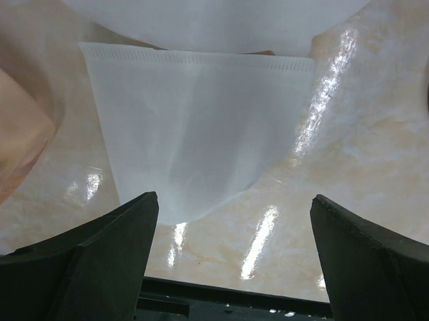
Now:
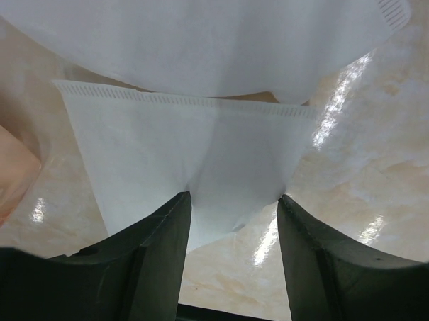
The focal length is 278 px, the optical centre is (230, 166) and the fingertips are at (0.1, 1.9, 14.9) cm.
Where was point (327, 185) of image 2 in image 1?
[322, 143]
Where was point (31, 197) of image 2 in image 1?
[40, 168]
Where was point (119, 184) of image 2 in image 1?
[130, 149]
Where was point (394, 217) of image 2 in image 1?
[381, 174]
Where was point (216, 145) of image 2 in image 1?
[223, 104]
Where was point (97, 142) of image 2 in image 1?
[112, 105]
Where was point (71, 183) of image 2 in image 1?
[82, 152]
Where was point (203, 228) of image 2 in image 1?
[205, 196]
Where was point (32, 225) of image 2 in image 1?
[37, 200]
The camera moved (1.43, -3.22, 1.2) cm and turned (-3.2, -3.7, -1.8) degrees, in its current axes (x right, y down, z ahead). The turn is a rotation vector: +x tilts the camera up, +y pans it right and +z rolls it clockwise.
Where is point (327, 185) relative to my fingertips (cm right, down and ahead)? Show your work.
Same point in image 1: (322, 143)
Lens distortion: small
Without the rotation = (322, 143) rotated by (3.2, 3.7, 1.8) degrees = (344, 130)
Disparity in y = 130 - 185 = -55 px
Pixels from centre = 130 - 166 = -36 px
Depth = (focal length × move down - pixels from centre × move ahead) / disparity = (278 × (-3.22) - (-36) × 1.2) / (-55) = (-895.16 - (-43.2)) / (-55) = -851.96 / (-55) = 15.5 cm
Right of the camera = (x - centre x) × depth / focal length = (327 - 230) × 15.5 / 278 = 5.4 cm
Down from the camera = (y - centre y) × depth / focal length = (185 - 166) × 15.5 / 278 = 1.1 cm
Offset = (right, down, depth) - fingertips = (5.4, 1.1, 15.5) - (0.1, 1.9, 14.9) = (5.3, -0.8, 0.6) cm
Would the fingertips close on that exact spot? no
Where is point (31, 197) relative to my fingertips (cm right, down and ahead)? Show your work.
Same point in image 1: (40, 168)
Lens distortion: small
Without the rotation = (40, 168) rotated by (3.2, 3.7, 1.8) degrees = (65, 147)
Disparity in y = 147 - 197 = -50 px
Pixels from centre = 147 - 166 = -19 px
Depth = (focal length × move down - pixels from centre × move ahead) / disparity = (278 × (-3.22) - (-19) × 1.2) / (-50) = (-895.16 - (-22.8)) / (-50) = -872.36 / (-50) = 17.4 cm
Right of the camera ≈ -12.6 cm
Down from the camera ≈ 2.0 cm
Offset = (right, down, depth) - fingertips = (-12.6, 2.0, 17.4) - (0.1, 1.9, 14.9) = (-12.7, 0.1, 2.5) cm
Would the fingertips close on that exact spot? no
